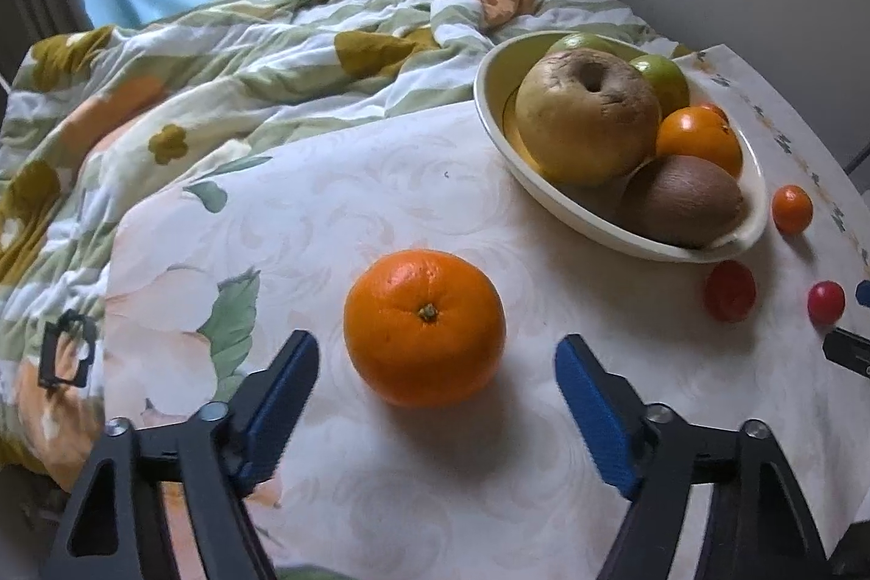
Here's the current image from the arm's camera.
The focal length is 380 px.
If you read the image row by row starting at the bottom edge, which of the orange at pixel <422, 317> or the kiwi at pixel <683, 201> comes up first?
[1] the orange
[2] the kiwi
1
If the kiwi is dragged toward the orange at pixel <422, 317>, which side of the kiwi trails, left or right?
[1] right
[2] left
1
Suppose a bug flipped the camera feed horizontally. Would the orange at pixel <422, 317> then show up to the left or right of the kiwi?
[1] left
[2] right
2
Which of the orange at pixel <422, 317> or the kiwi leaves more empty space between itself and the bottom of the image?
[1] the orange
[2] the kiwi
2
